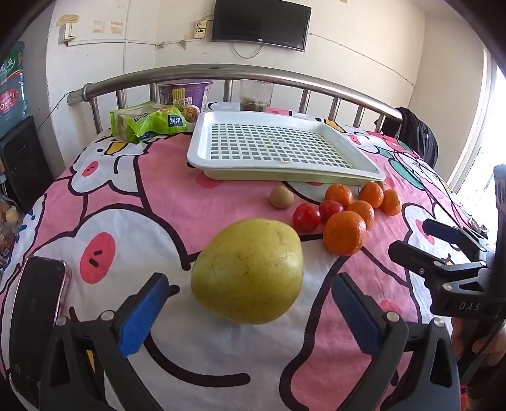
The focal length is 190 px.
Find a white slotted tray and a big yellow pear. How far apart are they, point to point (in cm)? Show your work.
White slotted tray: at (232, 144), depth: about 31.0 cm
Big yellow pear: at (246, 276), depth: about 9.3 cm
Offset in the image plane: about 15.4 cm
Depth offset = 31.0 - 9.3 = 21.7 cm
Straight-line distance = sqrt(offset in the image plane^2 + depth offset^2) = sqrt(15.4^2 + 21.7^2) = 26.6 cm
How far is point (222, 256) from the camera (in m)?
0.099
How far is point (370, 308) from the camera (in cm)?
7.0
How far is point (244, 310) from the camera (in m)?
0.096
